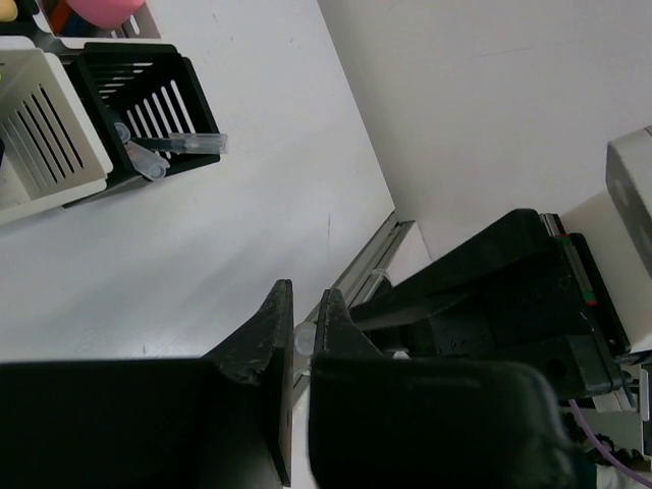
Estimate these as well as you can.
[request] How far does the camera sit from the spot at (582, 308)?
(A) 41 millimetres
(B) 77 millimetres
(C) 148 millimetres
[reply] C
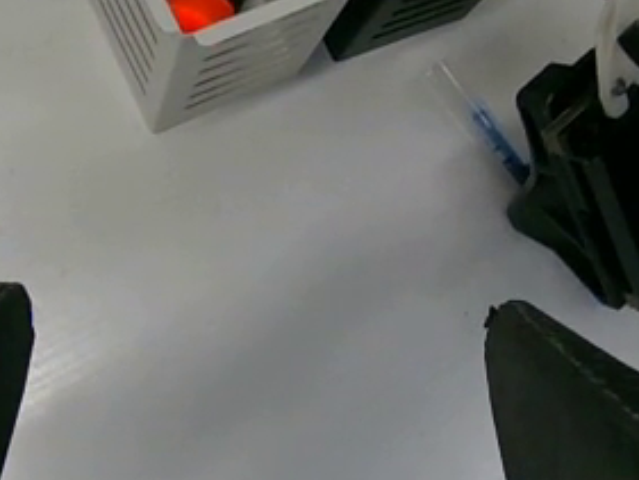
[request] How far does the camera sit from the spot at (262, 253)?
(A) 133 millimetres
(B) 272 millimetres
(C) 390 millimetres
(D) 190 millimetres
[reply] C
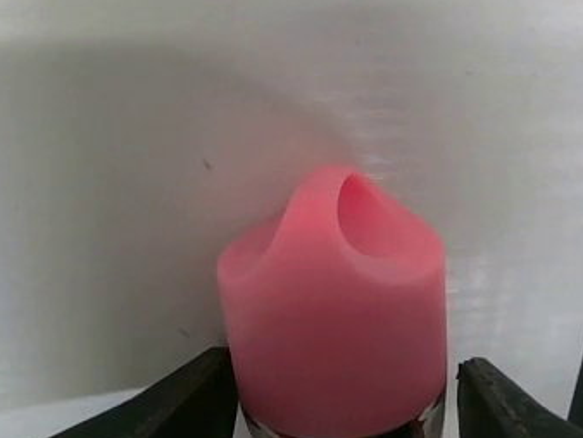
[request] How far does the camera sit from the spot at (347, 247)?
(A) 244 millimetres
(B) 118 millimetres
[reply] B
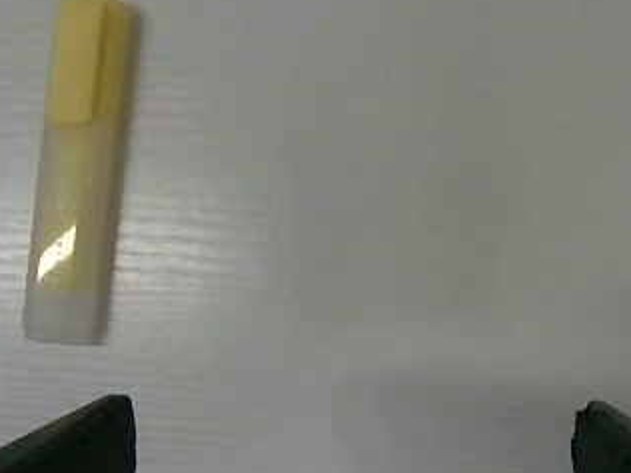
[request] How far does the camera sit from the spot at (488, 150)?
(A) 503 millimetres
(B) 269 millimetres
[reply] B
